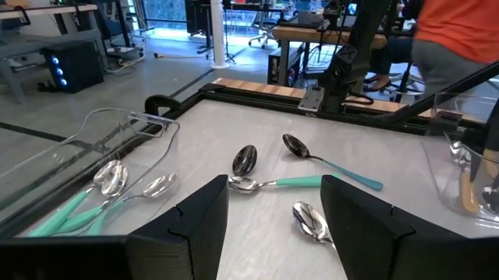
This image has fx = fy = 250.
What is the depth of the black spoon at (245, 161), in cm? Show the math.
True span ≈ 3.6 cm
Endpoints: (236, 155), (253, 167)
Span in the image = √((253 − 236)² + (167 − 155)²) = 21 px
Depth = focal length × true span ÷ span in the image = 250 × 3.6 ÷ 21 = 42.9 cm
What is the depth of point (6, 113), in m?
2.383
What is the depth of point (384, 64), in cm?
174.0
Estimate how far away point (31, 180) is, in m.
0.383
